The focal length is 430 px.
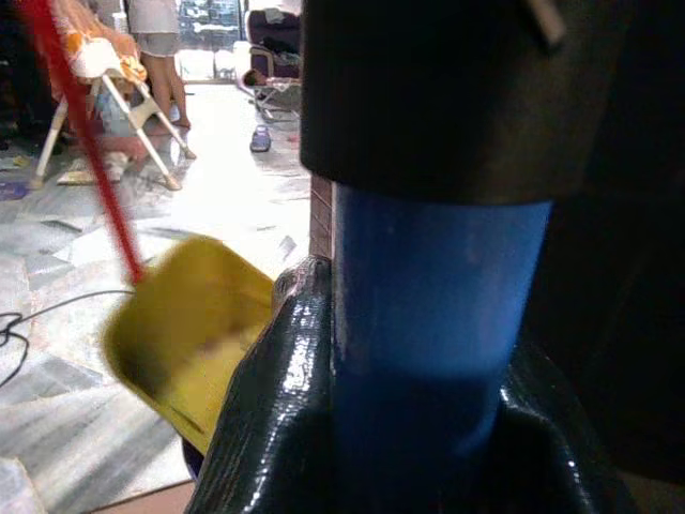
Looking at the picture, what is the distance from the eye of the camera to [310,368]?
61 millimetres

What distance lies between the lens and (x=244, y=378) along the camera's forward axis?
0.202 ft

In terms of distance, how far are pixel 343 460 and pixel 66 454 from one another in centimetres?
111.3

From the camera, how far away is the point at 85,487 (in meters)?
0.869

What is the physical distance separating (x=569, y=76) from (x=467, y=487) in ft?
0.174

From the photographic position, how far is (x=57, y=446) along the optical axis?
0.941 m

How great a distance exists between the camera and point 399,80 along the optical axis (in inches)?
1.87

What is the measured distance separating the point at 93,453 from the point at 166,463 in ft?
0.525

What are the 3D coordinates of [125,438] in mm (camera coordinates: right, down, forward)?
(-466, 410, 961)

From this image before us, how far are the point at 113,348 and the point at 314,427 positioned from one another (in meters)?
0.500

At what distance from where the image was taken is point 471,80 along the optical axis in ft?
0.152

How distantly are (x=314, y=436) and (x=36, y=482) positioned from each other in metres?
1.099

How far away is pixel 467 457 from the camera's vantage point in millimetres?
57

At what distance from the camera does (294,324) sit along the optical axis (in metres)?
0.067

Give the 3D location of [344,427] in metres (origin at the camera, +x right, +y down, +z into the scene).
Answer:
(0.001, 0.023, 0.057)

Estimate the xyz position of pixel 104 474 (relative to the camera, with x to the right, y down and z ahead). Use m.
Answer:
(-0.475, 0.454, 0.891)

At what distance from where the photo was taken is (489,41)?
45 millimetres

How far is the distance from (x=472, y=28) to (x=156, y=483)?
1041 mm
